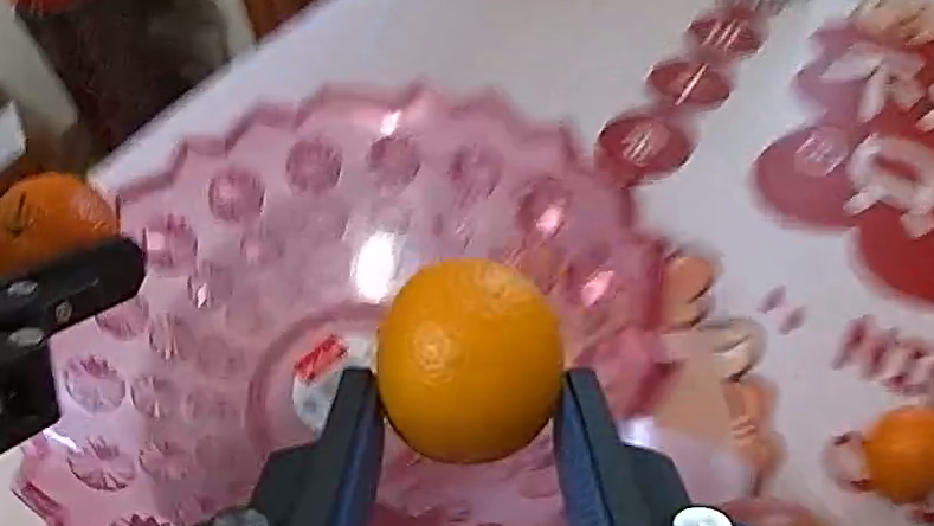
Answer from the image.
> check: width of the small orange @ (467, 339) < 7 centimetres?
[A] No
[B] Yes
B
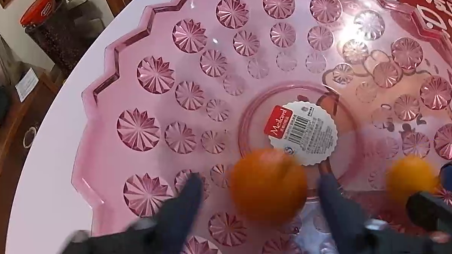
> check: width of the tangerine @ (268, 183) < 3 centimetres?
[A] Yes
[B] No
B
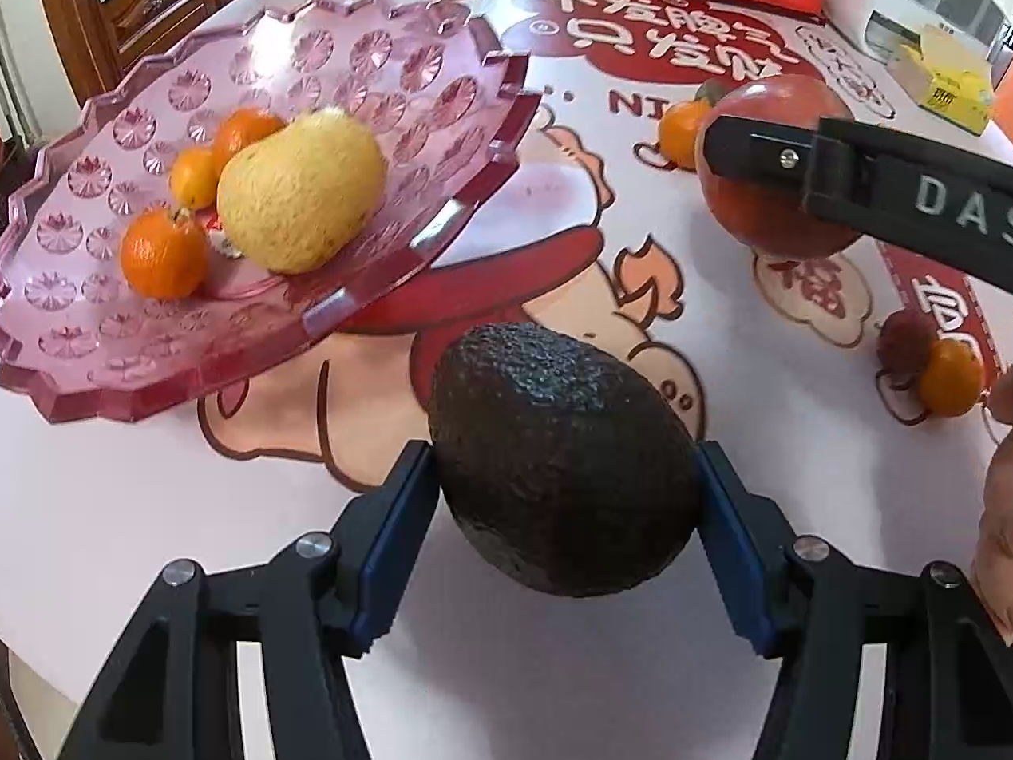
> check: width of the avocado @ (569, 478) < 2.5 centimetres?
[A] No
[B] Yes
A
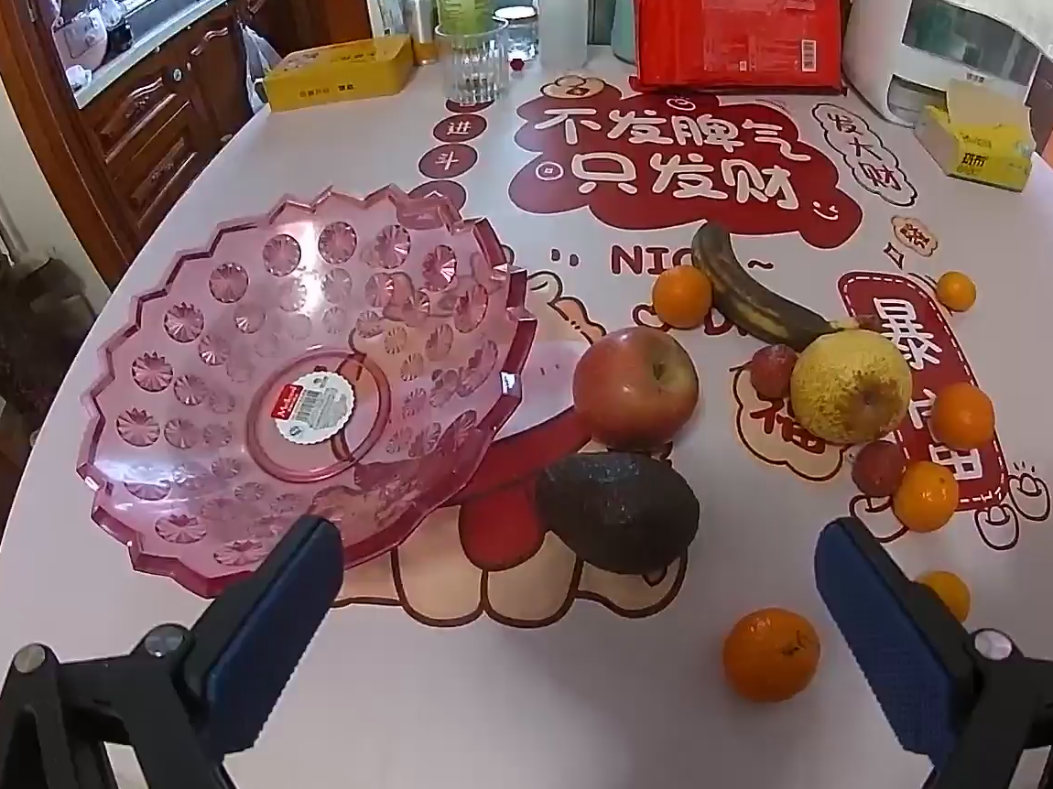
> check: width of the apple @ (634, 383) < 4.1 centimetres?
[A] No
[B] Yes
A
